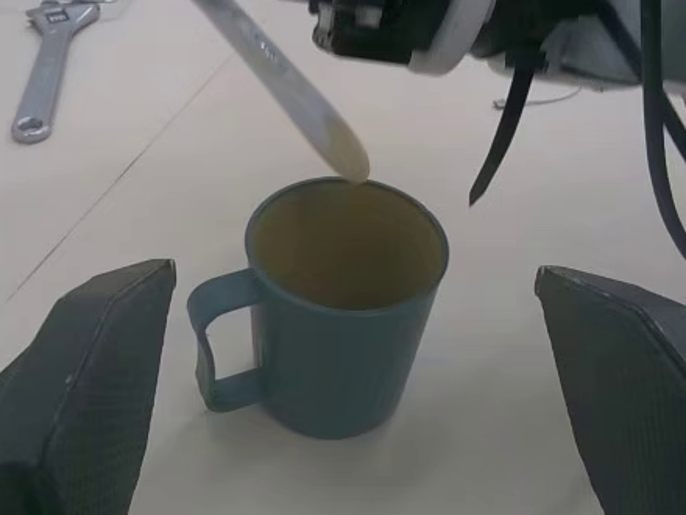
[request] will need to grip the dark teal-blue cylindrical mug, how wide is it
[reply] 79mm.
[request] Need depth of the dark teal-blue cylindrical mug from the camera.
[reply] 224mm.
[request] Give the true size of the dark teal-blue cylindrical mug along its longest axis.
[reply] 111mm.
